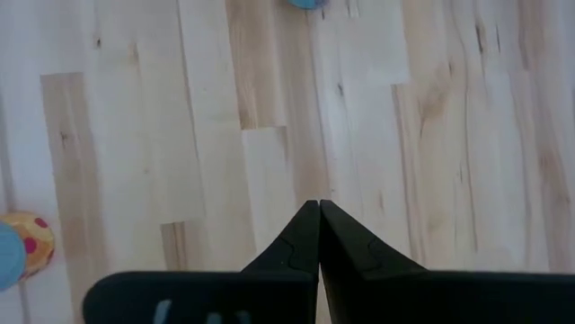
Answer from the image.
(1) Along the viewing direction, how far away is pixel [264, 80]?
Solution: It's roughly 29.4 cm from the lens.
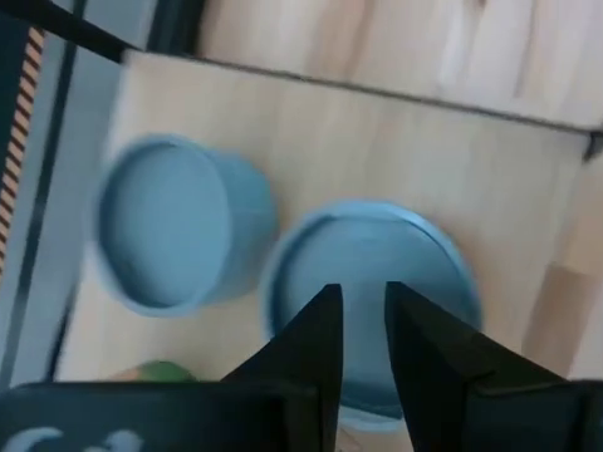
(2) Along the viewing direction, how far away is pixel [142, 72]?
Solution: It's roughly 18.9 cm from the lens.
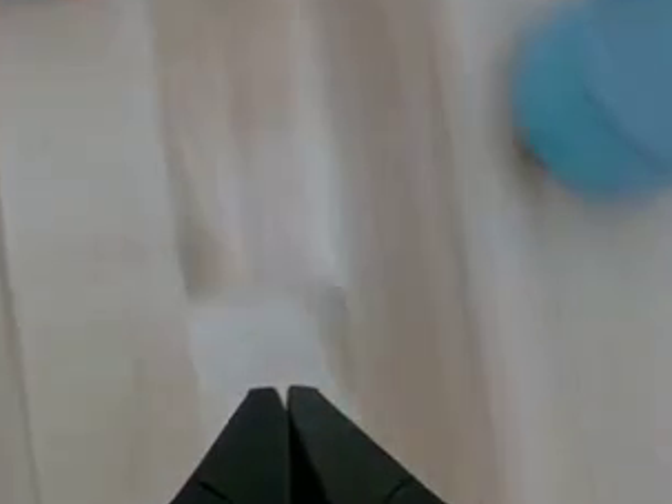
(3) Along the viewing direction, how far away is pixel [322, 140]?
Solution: It's roughly 21.0 cm from the lens.
